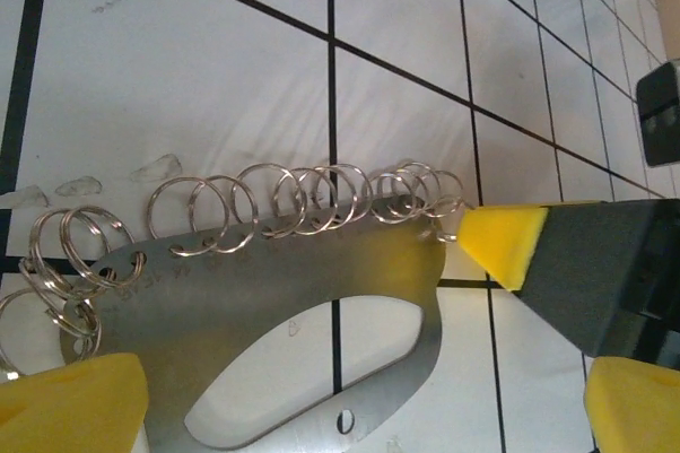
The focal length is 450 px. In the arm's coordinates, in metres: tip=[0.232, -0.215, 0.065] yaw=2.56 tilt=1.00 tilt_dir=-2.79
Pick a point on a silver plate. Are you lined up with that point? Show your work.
Silver plate: at (192, 314)
Spot straight below the gripper: (236, 366)
Error right in the picture ≈ -0.015 m
Error up in the picture ≈ 0.015 m
Picture right, in the arm's axes = (cos(yaw), sin(yaw)) = (cos(2.56), sin(2.56)) = (-0.836, 0.549)
Picture up, in the arm's axes = (-sin(yaw), cos(yaw)) = (-0.549, -0.836)
Move = error right × picture right + error up × picture up = -0.015 × (-0.836, 0.549) + 0.015 × (-0.549, -0.836) = (0.004, -0.021) m
Target = tip + move = (0.232, -0.215) + (0.004, -0.021) = (0.236, -0.236) m
Distance to move = √(0.004² + (-0.021)²) = 0.021 m
Lined up (within 0.02 m)? 0.021 ≥ 0.02, so no
